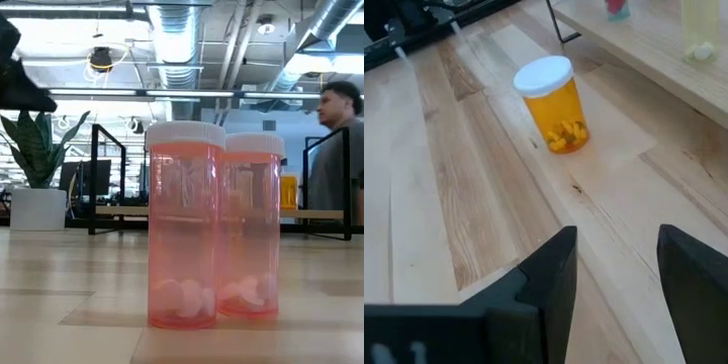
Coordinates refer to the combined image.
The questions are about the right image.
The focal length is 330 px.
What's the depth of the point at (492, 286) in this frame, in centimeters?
It's about 6.7 cm away.
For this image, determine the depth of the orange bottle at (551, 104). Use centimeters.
It's roughly 24.7 cm from the lens.
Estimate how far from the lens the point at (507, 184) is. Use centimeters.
27.9 cm or so.
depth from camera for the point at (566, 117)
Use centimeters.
25.7 cm from the camera.
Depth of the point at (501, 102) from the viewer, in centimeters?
Its depth is about 38.2 cm.
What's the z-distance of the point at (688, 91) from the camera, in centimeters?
That's 21.3 cm.
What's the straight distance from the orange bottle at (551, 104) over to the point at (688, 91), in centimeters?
~9.8 cm
